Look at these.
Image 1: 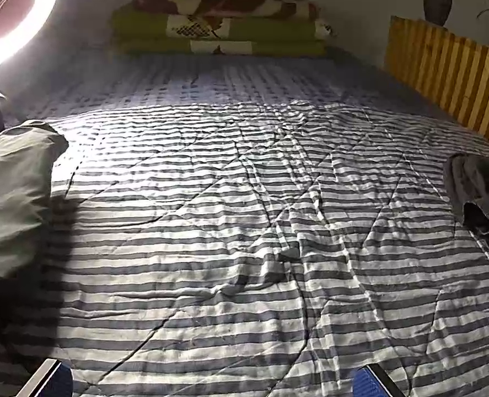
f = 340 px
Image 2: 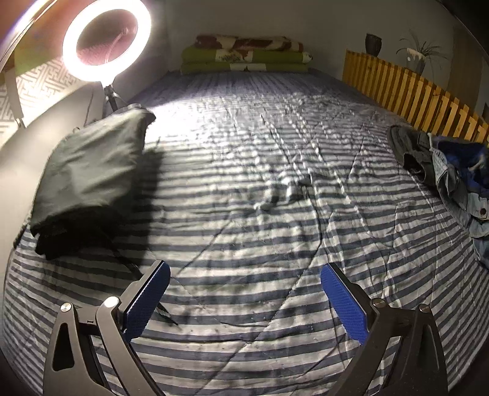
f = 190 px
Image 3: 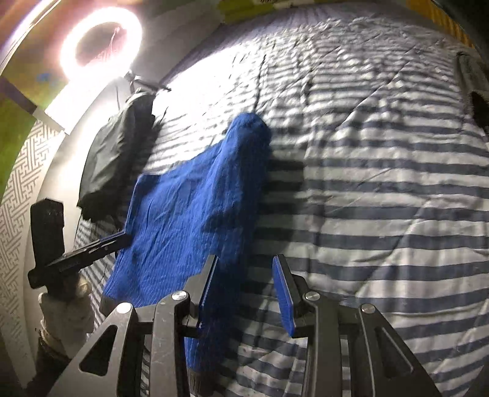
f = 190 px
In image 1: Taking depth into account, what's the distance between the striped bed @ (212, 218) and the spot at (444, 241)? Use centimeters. 31 centimetres.
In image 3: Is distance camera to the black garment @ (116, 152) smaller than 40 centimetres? Yep.
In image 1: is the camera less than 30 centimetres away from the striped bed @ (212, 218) Nope.
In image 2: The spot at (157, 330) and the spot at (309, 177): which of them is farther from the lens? The spot at (309, 177).
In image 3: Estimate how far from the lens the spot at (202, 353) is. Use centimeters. 11 centimetres.
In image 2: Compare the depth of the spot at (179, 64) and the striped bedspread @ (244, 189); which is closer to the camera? The striped bedspread @ (244, 189).
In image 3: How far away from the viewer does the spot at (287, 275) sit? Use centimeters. 9 centimetres.
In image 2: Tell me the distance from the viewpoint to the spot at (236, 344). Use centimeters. 14 centimetres.
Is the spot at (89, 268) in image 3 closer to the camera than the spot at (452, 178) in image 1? Yep.
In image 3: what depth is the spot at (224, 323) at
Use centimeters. 13 centimetres.
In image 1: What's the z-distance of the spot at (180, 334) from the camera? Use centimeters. 26 centimetres.
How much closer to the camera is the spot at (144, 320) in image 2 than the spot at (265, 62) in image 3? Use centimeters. 19 centimetres.
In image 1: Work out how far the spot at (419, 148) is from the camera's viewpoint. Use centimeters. 65 centimetres.
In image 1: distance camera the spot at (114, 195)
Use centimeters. 43 centimetres.
